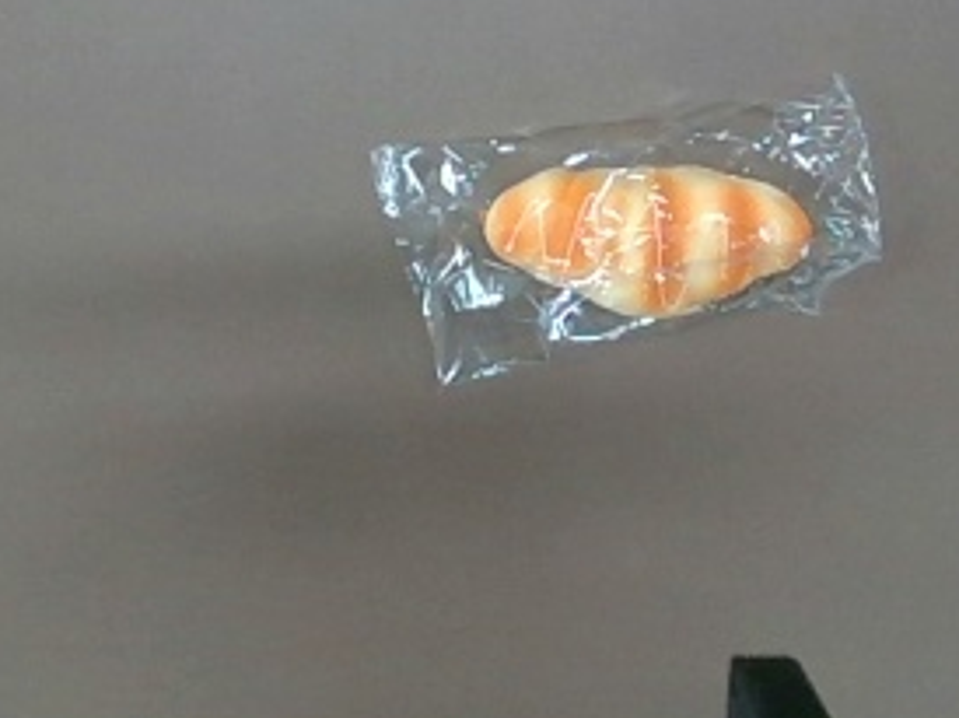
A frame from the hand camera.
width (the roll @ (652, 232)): 6 centimetres.
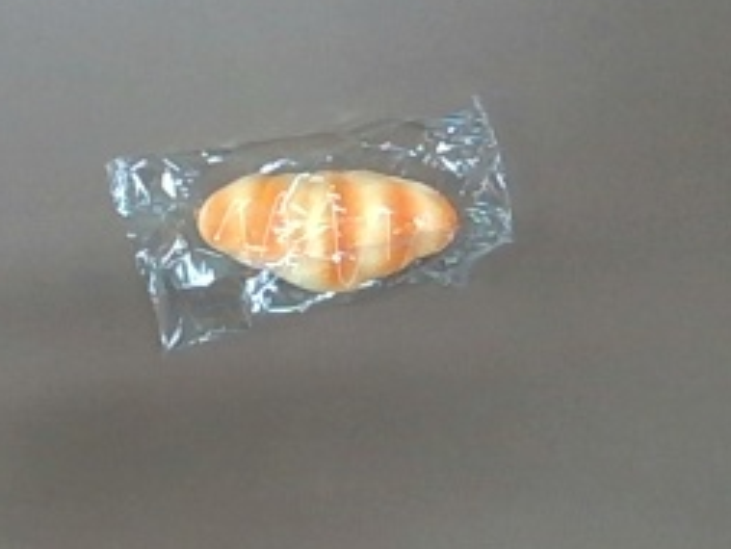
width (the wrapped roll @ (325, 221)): 6 centimetres.
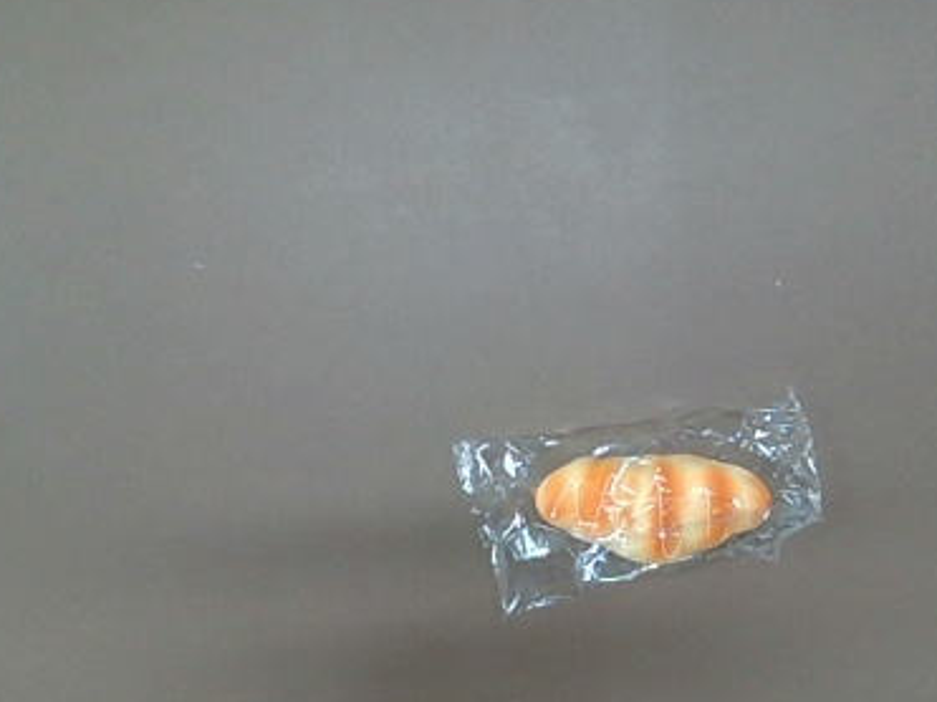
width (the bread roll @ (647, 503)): 6 centimetres.
